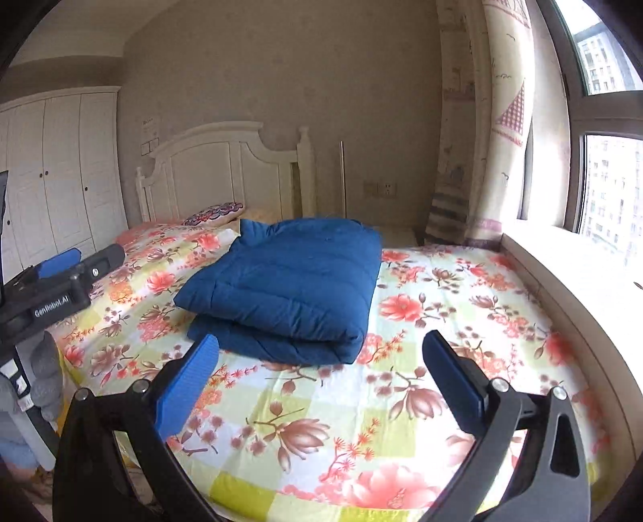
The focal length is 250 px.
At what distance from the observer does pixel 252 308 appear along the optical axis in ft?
0.85

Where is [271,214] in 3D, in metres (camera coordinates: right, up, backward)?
(-0.272, 0.274, -1.315)

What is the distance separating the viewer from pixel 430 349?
9.8 centimetres

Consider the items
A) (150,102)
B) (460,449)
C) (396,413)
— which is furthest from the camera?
(150,102)

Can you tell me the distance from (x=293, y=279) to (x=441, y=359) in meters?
0.21

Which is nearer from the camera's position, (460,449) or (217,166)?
(460,449)

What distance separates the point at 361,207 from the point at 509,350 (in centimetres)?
107.8

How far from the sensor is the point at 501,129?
1.251 feet

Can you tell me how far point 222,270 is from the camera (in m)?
0.30

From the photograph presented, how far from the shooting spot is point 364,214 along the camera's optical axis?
1.26 m

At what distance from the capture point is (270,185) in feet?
4.21

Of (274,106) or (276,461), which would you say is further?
(274,106)

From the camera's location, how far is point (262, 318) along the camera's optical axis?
259 millimetres

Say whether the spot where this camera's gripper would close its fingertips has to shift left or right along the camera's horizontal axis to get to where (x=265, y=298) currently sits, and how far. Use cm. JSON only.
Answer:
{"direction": "left", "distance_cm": 6.1}

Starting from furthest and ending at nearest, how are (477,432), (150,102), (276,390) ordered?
(150,102)
(276,390)
(477,432)

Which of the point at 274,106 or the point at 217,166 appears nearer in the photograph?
the point at 274,106

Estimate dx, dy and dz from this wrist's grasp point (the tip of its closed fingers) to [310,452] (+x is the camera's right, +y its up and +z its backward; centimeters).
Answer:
(-1.0, -13.6, -5.0)

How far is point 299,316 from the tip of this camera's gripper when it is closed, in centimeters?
12.8

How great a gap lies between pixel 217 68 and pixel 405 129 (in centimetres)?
117.6

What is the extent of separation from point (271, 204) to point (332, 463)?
4.255ft

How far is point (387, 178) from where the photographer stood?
1.16 metres

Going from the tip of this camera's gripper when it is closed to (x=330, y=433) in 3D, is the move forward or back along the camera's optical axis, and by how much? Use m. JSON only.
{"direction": "forward", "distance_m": 0.069}

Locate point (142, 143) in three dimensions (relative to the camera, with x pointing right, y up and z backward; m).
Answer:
(-1.359, 0.926, -1.346)

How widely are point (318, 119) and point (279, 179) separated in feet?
1.26

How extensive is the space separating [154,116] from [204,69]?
528 millimetres

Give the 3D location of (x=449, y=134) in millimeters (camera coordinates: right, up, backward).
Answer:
(503, 510, -776)

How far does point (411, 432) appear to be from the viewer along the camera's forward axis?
0.19 metres
